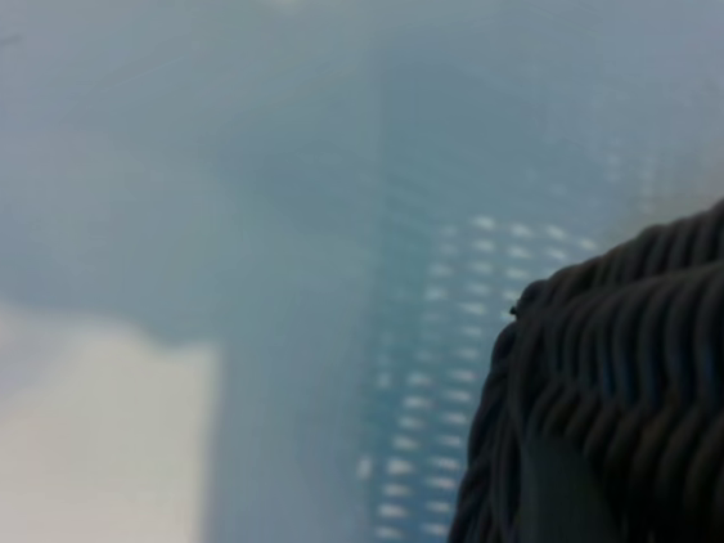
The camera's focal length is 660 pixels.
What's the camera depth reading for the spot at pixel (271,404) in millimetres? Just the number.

155

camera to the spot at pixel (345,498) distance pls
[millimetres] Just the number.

160

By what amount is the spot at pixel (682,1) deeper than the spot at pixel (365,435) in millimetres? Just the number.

24

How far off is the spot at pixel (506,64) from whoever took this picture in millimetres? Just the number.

171

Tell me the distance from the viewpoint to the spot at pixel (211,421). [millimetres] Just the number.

151

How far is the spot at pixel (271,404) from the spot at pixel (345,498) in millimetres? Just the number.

29

